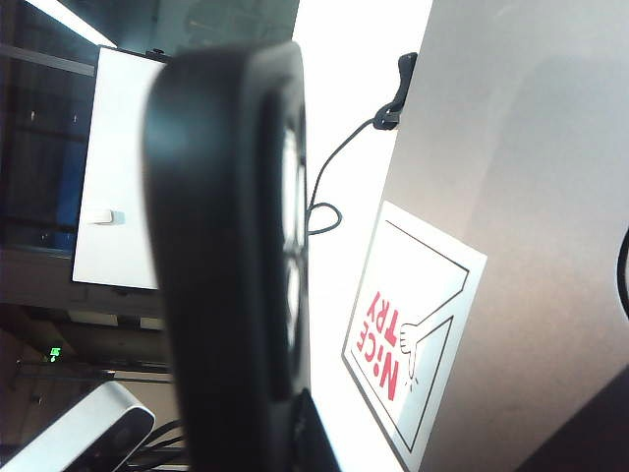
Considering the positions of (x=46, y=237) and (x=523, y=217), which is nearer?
(x=523, y=217)

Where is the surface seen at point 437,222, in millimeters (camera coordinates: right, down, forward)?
(48, -5, 184)

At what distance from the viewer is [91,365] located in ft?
15.300

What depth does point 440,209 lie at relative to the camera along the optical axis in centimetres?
18.4

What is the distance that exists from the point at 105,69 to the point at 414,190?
249.4cm

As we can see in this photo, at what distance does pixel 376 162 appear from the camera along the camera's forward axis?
12.32 inches

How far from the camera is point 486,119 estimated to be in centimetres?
16.4

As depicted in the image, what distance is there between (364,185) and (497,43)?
17.0 cm

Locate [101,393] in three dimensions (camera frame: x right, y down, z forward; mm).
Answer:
(-93, 68, 191)

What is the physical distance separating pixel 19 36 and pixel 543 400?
15.312 feet

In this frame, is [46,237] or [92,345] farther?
[92,345]

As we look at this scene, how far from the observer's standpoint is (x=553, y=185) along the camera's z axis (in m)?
0.129

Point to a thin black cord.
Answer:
(317, 181)

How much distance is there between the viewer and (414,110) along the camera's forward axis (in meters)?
0.221

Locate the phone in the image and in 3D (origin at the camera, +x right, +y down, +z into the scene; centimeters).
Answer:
[221, 247], at (-1.3, 0.2, 5.9)

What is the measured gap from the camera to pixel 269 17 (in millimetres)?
3000

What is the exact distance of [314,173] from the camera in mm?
466

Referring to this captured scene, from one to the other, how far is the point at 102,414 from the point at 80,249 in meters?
2.497

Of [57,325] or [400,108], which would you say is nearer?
[400,108]
